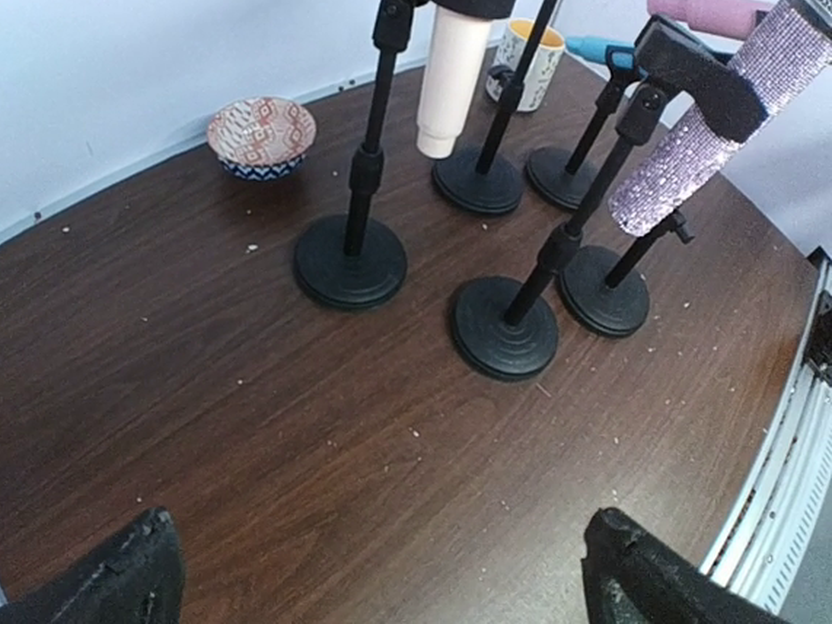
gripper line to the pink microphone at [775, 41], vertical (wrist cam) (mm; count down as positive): -129
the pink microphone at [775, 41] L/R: right
